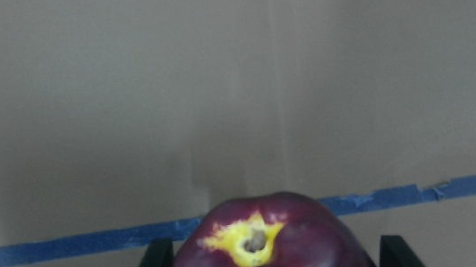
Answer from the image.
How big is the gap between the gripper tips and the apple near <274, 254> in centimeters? 2.1 centimeters.
